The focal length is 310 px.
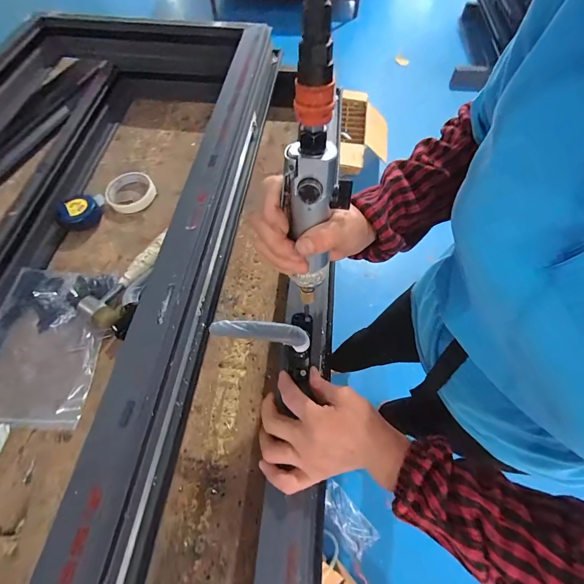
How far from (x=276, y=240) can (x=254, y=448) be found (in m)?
0.289

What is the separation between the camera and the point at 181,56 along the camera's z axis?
697 mm

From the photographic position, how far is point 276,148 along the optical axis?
0.670 metres

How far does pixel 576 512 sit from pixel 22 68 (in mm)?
1142

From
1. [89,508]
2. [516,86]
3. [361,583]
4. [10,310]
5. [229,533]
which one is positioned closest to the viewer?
[516,86]

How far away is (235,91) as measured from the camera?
554 mm

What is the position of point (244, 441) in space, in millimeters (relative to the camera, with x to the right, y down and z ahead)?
(-63, 200, 417)

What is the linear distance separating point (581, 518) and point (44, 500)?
0.556m

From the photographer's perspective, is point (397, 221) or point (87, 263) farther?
point (87, 263)

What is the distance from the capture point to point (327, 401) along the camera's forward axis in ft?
1.164

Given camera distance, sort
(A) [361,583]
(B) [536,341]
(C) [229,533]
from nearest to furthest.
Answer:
(B) [536,341], (C) [229,533], (A) [361,583]

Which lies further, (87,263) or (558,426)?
(87,263)

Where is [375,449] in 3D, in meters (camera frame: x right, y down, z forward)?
(0.084, 0.159, 0.315)

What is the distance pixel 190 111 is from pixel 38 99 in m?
0.345

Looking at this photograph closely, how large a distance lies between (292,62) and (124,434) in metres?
0.823

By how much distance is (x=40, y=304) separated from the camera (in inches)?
19.06

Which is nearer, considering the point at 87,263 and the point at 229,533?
the point at 229,533

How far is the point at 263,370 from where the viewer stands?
45.8cm

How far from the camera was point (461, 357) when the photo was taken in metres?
0.380

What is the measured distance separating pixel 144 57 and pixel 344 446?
88.1 centimetres

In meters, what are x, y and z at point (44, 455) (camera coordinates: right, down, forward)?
(-0.323, 0.212, 0.407)

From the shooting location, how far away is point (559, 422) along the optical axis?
0.222 meters

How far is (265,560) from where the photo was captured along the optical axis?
311mm
